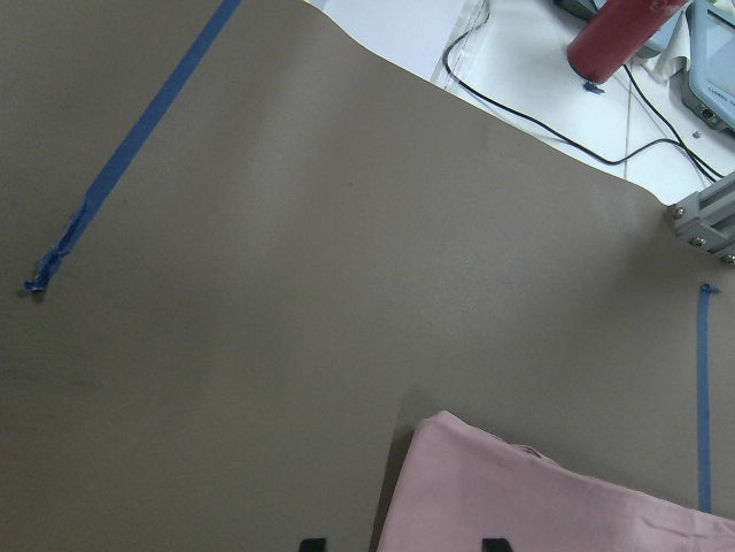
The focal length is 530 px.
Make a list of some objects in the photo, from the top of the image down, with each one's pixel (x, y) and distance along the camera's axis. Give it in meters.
1. red cylinder: [620, 28]; 0.591 m
2. light blue plastic device: [709, 85]; 0.684 m
3. blue tape strip: [123, 156]; 0.292 m
4. metal bracket: [705, 220]; 0.394 m
5. blue tape strip: [703, 399]; 0.365 m
6. pink cloth: [459, 485]; 0.281 m

